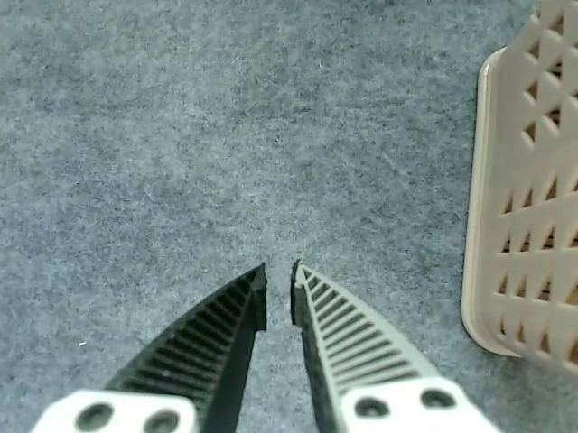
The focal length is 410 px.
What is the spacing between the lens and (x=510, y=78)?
16.6 cm

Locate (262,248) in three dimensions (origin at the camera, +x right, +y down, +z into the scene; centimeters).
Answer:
(-1.3, 1.5, 19.7)

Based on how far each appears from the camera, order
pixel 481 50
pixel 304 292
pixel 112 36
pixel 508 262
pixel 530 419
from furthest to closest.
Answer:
pixel 112 36, pixel 481 50, pixel 530 419, pixel 508 262, pixel 304 292

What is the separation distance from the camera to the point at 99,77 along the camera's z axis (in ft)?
0.712

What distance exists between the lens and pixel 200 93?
21.0 centimetres

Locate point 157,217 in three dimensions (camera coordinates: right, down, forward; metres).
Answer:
(-0.065, 0.001, 0.204)

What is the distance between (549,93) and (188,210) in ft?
0.512

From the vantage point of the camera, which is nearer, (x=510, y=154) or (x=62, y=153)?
(x=510, y=154)

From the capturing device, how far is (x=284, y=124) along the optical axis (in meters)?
0.204

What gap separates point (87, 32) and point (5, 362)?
17.6cm

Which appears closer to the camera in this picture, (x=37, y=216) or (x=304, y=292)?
(x=304, y=292)

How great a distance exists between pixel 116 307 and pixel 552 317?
0.180m

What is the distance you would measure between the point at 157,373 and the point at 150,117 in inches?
6.25

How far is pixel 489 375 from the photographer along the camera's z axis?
0.180 metres

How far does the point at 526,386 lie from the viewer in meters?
0.177

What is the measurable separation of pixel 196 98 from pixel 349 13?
0.292 feet

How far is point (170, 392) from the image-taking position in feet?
0.259

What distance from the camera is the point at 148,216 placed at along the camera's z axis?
8.05 inches

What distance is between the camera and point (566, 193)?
11.7cm

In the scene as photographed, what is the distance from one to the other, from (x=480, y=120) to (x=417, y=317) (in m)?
0.096

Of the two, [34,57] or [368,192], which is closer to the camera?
[368,192]

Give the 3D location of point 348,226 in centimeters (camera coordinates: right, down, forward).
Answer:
(2.9, 0.5, 19.4)

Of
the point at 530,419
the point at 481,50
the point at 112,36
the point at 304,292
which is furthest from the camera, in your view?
the point at 112,36
